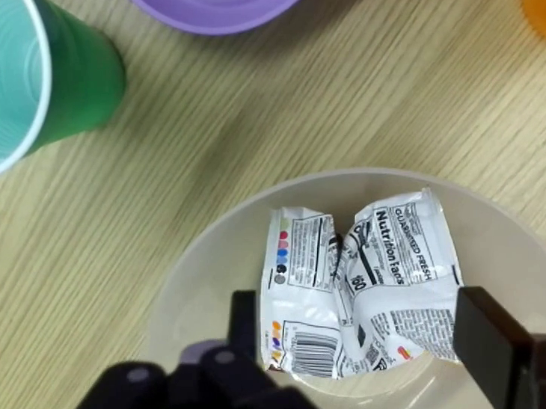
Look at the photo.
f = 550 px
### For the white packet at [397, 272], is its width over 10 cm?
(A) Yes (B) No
B

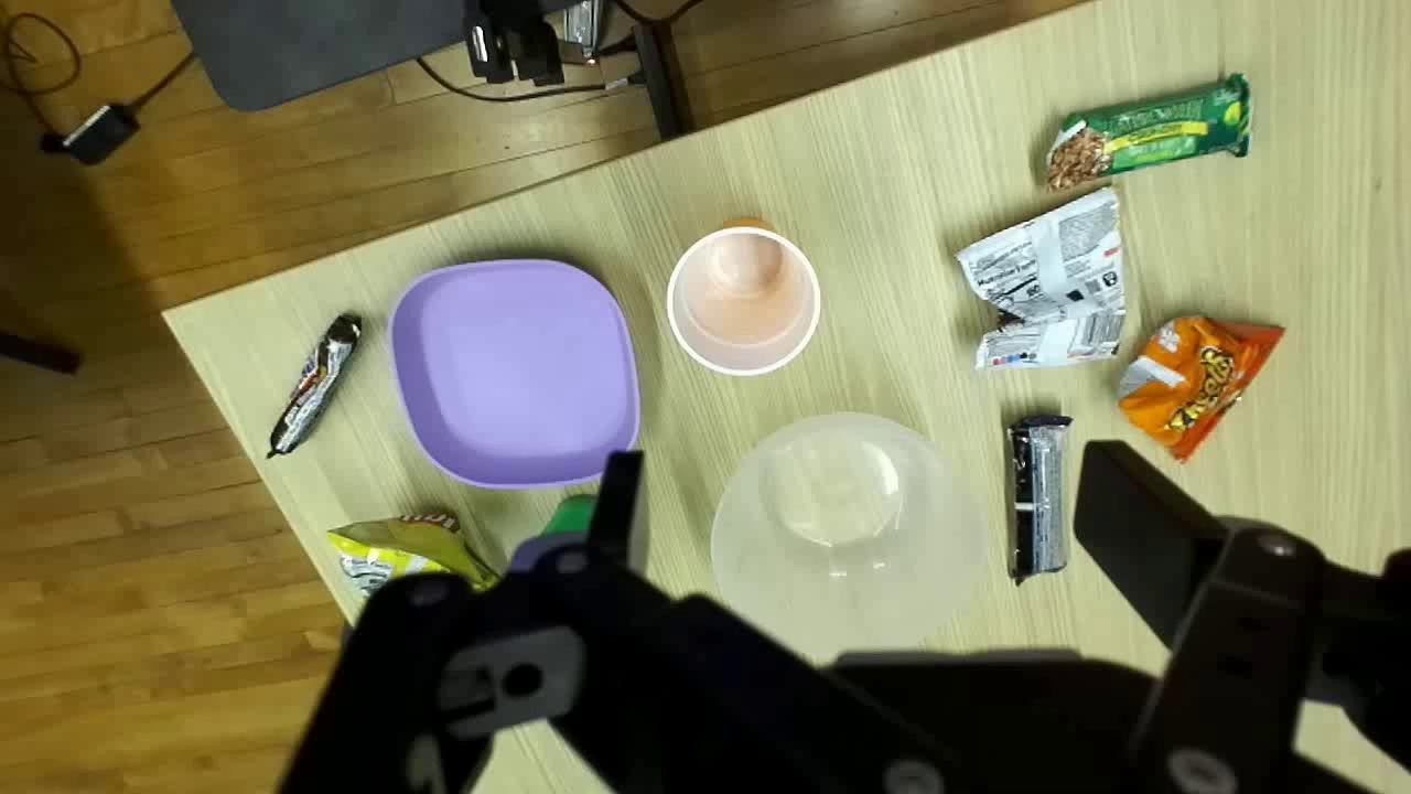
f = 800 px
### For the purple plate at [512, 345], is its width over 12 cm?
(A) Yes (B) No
A

